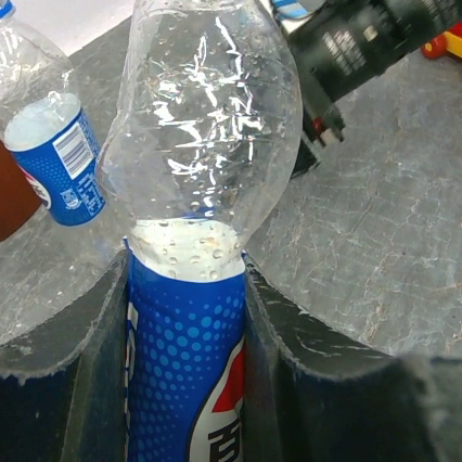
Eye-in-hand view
Suppose a depth-based mist overlay is applied to the picture. Which of the bottle seen at (199, 153) or the blue label seen at (58, 164) would be hidden less by the mist?
(1) the bottle
(2) the blue label

1

A robot reported the bottle seen at (199, 153) as the less distant object compared with the blue label seen at (58, 164). Was that report accurate?
(1) yes
(2) no

1

Between the blue label seen at (58, 164) and the bottle seen at (199, 153), which has the smaller pixel column number, counting from the image's left edge: the blue label seen at (58, 164) or the bottle seen at (199, 153)?
(1) the blue label
(2) the bottle

1

In pixel coordinates, is x of the blue label seen at (58, 164) minus x of the bottle seen at (199, 153) negative or positive?
(1) negative
(2) positive

1

